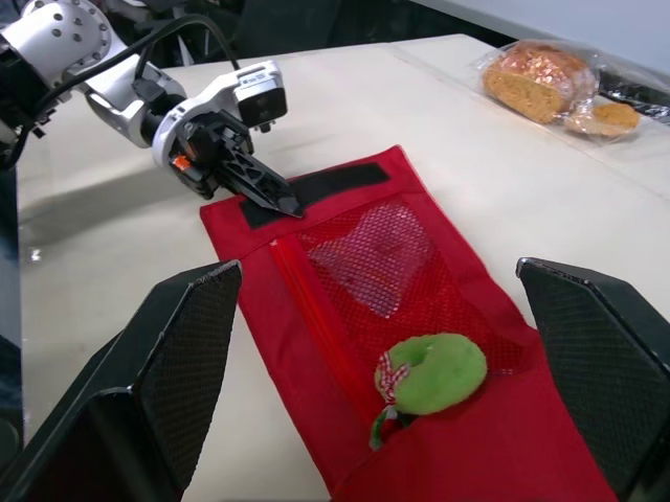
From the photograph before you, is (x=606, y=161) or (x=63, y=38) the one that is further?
(x=606, y=161)

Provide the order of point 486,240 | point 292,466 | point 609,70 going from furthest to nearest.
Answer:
point 609,70
point 486,240
point 292,466

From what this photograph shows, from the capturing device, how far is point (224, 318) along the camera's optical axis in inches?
3.49

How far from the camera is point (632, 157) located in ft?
1.57

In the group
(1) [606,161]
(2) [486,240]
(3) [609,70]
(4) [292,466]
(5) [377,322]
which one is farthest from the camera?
(3) [609,70]

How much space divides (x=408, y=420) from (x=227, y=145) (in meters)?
0.24

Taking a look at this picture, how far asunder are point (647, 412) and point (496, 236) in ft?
1.02

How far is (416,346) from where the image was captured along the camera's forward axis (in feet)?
0.74

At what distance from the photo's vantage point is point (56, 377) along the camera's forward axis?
0.822ft

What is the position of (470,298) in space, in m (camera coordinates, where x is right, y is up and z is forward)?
(0.098, -0.035, 0.295)

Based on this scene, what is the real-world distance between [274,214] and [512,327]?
196 millimetres

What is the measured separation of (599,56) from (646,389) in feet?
2.12

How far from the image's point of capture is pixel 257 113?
33.5cm

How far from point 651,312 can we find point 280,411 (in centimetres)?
21.1

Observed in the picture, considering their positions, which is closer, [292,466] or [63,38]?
[292,466]

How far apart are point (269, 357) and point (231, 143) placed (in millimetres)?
168

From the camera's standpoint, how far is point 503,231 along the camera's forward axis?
36.1 centimetres

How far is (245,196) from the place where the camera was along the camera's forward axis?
33.8 cm

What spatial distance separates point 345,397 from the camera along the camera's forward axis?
0.24 meters

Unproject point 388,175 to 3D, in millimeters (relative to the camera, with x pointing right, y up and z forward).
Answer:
(49, 69, 376)

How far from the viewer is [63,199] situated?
0.36 m

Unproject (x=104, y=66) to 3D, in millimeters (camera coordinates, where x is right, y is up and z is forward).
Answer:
(-175, 139, 306)

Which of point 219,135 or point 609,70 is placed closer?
point 219,135
